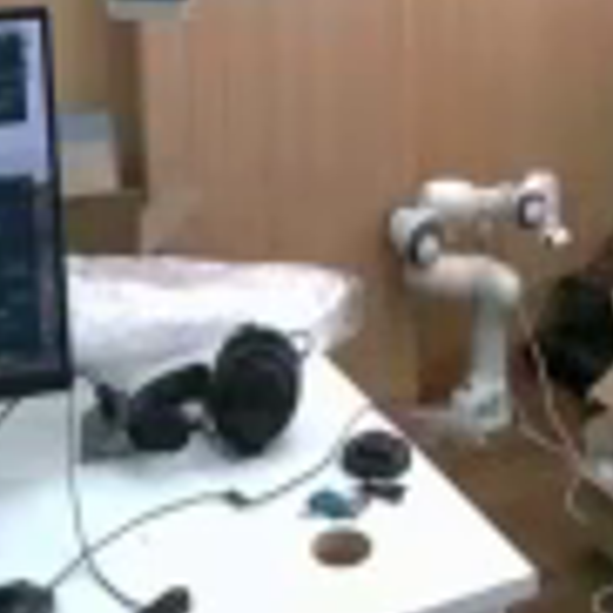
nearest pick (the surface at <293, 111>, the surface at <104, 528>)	The surface at <104, 528>
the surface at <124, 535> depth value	37 inches
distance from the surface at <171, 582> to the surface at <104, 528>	5 inches
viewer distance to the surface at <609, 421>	90 inches
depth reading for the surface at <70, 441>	44 inches
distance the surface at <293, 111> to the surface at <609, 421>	42 inches
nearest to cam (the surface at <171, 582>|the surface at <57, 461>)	The surface at <171, 582>
